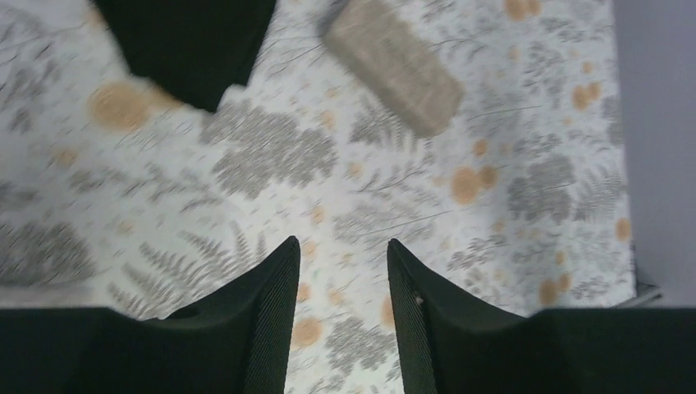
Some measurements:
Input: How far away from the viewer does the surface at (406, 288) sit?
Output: Estimated at 98 mm.
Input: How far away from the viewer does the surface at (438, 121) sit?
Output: Estimated at 377 mm.
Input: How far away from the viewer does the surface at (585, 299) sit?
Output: Estimated at 549 mm.
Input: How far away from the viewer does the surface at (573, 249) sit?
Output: Estimated at 536 mm.
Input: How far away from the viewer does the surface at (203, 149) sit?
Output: Estimated at 304 mm.
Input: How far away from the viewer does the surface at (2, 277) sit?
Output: Estimated at 244 mm.
